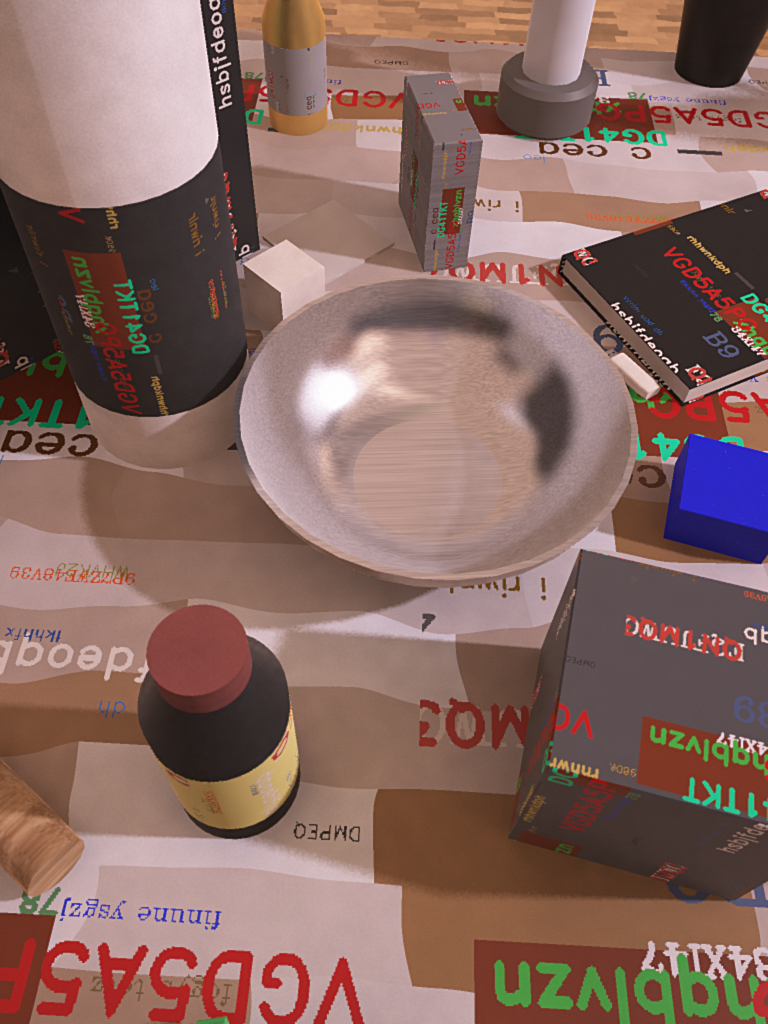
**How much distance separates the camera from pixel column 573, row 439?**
0.43 meters

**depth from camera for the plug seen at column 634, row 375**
0.48 meters

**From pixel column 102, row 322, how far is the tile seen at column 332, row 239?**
0.23 meters

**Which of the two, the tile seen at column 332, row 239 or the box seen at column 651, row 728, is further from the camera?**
the tile

